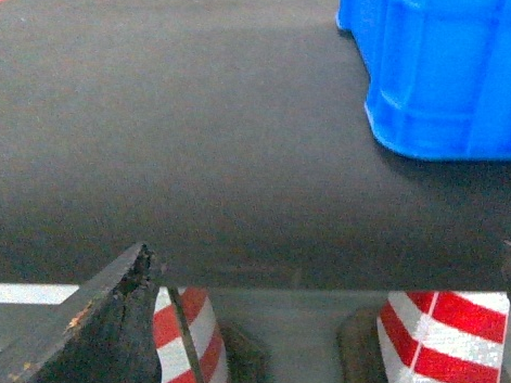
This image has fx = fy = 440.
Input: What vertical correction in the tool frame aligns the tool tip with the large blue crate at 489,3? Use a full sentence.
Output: The TCP, moving up or down in gripper coordinates to center on the large blue crate at 489,3, needs to go 1.1 inches up.
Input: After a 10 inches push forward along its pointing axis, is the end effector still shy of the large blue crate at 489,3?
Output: No.
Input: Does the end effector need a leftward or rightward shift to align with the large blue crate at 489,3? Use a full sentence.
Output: Compared with the jaws, the large blue crate at 489,3 is off to the right.
